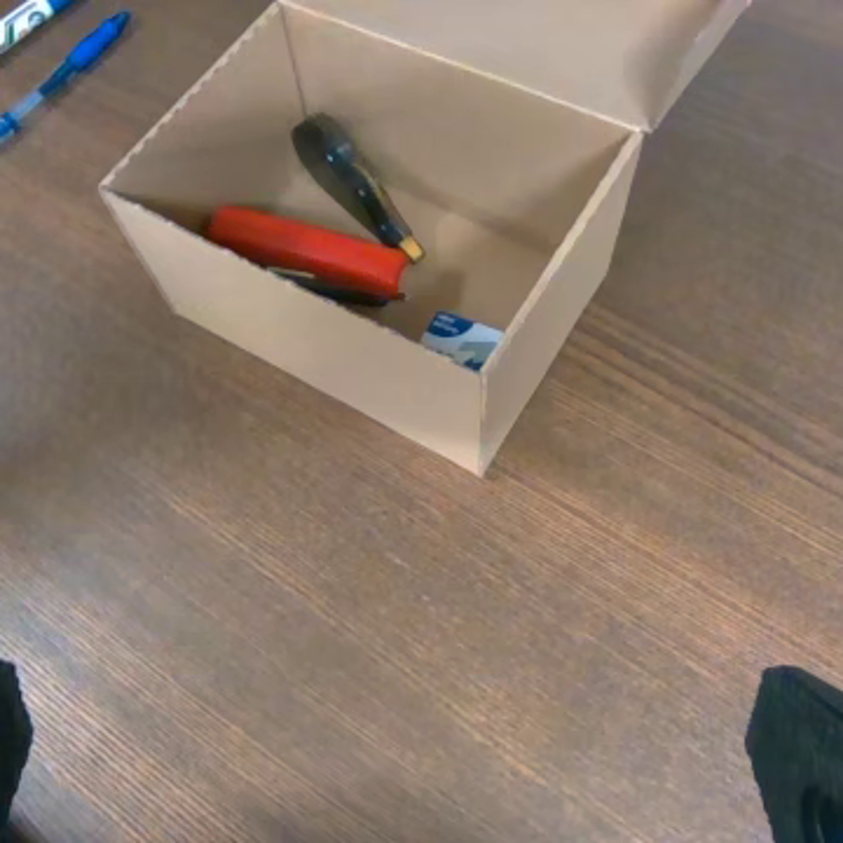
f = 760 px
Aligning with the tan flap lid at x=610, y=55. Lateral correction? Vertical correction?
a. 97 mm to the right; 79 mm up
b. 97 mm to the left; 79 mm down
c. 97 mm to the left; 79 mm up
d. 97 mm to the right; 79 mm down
a
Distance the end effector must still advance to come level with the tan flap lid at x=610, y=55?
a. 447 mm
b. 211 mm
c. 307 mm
c
